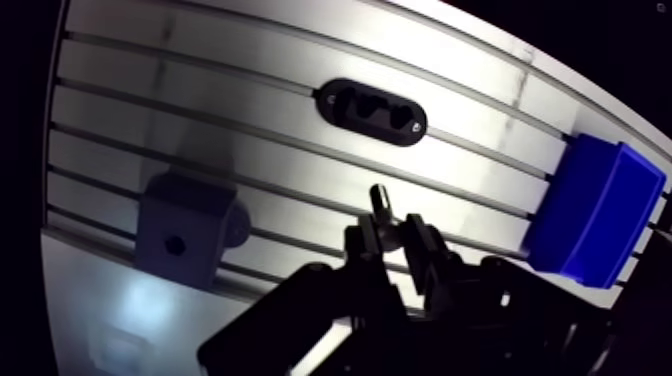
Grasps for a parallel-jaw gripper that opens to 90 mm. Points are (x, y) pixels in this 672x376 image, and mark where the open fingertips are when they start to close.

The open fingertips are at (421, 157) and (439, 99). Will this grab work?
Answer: No

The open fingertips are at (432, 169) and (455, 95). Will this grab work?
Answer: No

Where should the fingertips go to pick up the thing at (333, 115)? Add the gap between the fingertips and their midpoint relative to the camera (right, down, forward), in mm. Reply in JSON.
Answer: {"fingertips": [[373, 146], [391, 82]], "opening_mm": 62, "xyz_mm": [56, -71, 344]}

